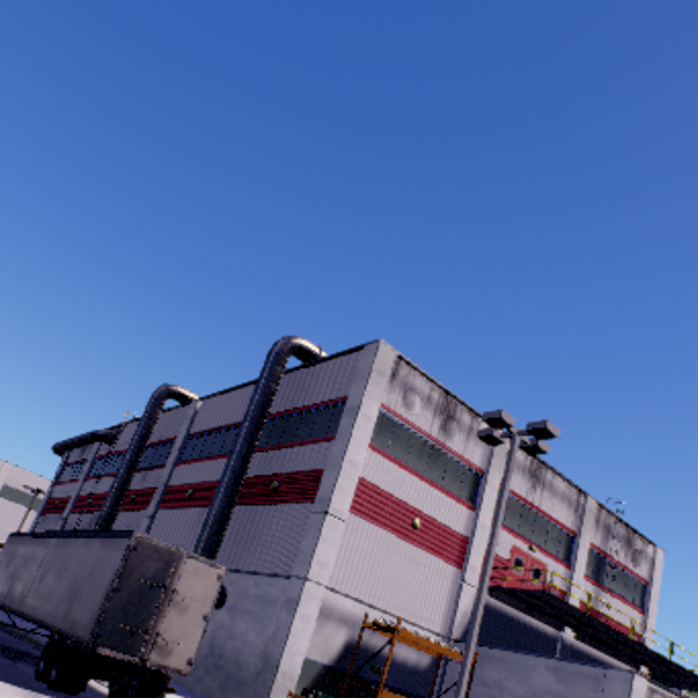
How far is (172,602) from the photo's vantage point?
15351 millimetres

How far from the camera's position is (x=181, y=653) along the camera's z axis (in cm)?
1512

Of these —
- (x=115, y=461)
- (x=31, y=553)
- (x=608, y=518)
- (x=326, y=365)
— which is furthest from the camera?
(x=115, y=461)

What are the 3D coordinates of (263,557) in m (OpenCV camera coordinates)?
(-3.44, 8.57, 25.30)

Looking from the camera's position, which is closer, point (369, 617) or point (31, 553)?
point (31, 553)

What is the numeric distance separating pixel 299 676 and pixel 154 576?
9.49 meters

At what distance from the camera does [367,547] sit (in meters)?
24.5

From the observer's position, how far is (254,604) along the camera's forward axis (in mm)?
23980

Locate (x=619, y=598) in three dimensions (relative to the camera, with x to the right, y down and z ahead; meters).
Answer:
(15.20, 14.23, 34.94)

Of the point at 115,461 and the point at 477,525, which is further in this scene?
the point at 115,461

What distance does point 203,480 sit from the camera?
33.2 meters

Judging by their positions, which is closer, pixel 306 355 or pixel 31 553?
pixel 31 553

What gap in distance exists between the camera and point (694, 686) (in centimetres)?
3553

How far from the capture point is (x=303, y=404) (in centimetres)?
2939

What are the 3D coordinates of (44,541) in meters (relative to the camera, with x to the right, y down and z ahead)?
(-10.43, 6.74, 21.62)

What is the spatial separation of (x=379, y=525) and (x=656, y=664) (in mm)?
20100

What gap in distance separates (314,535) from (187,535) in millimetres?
10858

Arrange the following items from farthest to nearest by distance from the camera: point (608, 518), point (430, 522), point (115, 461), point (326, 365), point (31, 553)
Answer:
point (115, 461)
point (608, 518)
point (326, 365)
point (430, 522)
point (31, 553)

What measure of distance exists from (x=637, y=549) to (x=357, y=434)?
22156 mm

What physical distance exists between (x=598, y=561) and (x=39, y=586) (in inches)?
1110

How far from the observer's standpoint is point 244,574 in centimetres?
2567

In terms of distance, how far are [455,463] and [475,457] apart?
4.32 feet

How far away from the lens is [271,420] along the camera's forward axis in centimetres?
3117
